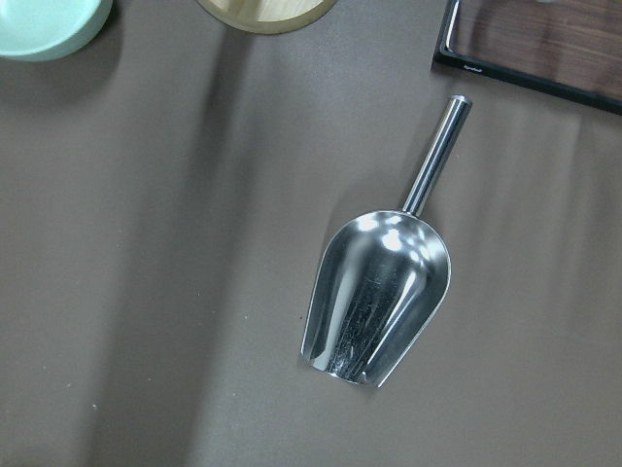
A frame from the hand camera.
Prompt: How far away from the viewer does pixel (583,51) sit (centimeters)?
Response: 38.3 centimetres from the camera.

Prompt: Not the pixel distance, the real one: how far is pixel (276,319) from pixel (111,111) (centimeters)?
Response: Somewhere around 21.9 centimetres.

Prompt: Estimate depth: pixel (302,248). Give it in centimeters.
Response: Roughly 37.6 centimetres from the viewpoint.

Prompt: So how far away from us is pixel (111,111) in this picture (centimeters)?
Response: Somewhere near 37.0 centimetres.

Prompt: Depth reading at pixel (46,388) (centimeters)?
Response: Pixel (46,388) sits about 36.4 centimetres away.

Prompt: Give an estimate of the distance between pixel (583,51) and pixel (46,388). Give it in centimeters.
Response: ~53.0 centimetres

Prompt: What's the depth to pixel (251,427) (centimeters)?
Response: I'd estimate 37.2 centimetres.

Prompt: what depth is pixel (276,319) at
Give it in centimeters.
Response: Roughly 37.4 centimetres from the viewpoint.

